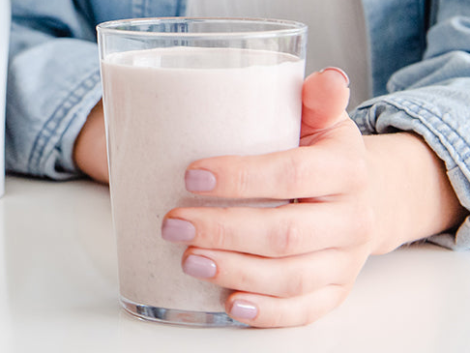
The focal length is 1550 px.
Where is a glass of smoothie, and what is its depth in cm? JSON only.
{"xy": [183, 127], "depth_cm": 68.5}
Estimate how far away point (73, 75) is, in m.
0.958
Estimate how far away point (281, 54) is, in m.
0.694
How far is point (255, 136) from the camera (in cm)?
68.8
